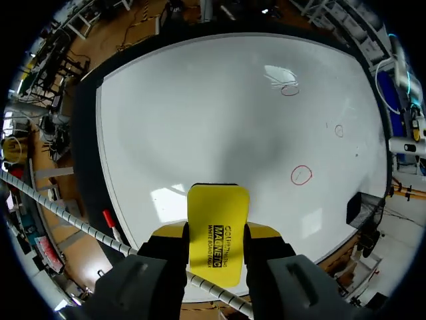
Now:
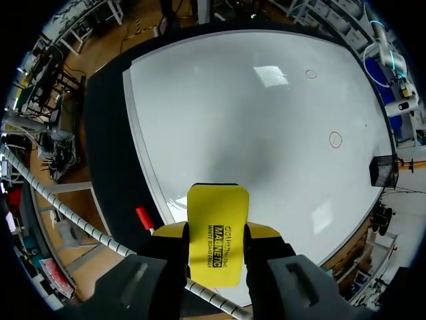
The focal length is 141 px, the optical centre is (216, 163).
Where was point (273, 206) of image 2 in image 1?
hidden
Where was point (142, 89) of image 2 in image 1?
[107, 111]
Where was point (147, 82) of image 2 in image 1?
[111, 104]
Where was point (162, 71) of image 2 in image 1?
[123, 93]
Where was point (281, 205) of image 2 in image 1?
hidden
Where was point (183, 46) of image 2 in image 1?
[146, 61]
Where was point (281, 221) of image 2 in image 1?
hidden
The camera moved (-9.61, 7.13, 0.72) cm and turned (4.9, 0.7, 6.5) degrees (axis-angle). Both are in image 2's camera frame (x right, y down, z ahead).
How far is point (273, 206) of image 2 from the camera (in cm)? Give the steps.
Same point in image 1: hidden, so can't triangulate
Estimated depth: about 19.8 cm
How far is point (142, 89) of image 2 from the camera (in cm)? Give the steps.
Same point in image 1: (107, 111)
Lens distortion: too large to triangulate
Estimated depth: about 20.0 cm
